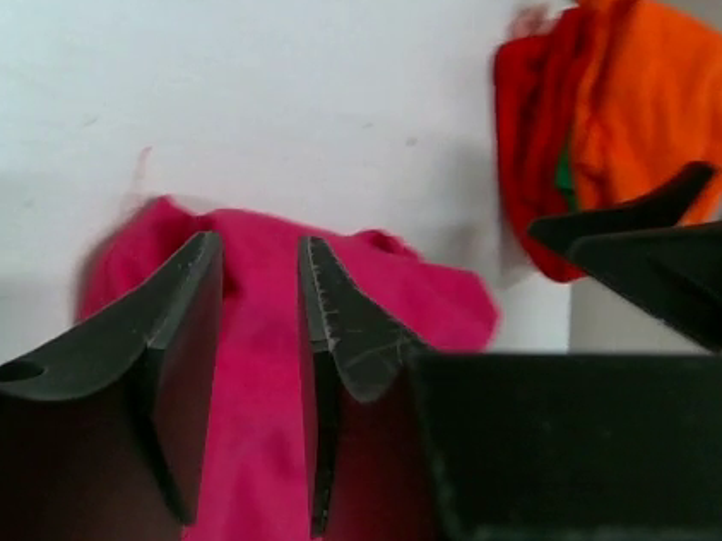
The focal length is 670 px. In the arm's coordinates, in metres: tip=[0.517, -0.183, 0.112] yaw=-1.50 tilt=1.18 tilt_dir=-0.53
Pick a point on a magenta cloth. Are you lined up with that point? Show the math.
Magenta cloth: at (250, 535)
Spot straight below the gripper: (1, 223)
Error right in the image ~ 0.103 m
Error up in the image ~ -0.141 m
Image right, in the arm's axes = (cos(yaw), sin(yaw)) = (cos(-1.50), sin(-1.50)) = (0.071, -0.997)
Image up, in the arm's axes = (-sin(yaw), cos(yaw)) = (0.997, 0.071)
Move = error right * image right + error up * image up = 0.103 * (0.071, -0.997) + (-0.141) * (0.997, 0.071) = (-0.133, -0.113) m
Goal = tip + move = (0.517, -0.183) + (-0.133, -0.113) = (0.384, -0.296) m
Distance to move = sqrt((-0.133)**2 + (-0.113)**2) = 0.175 m
Lined up (within 0.02 m)? 0.175 >= 0.02, so no
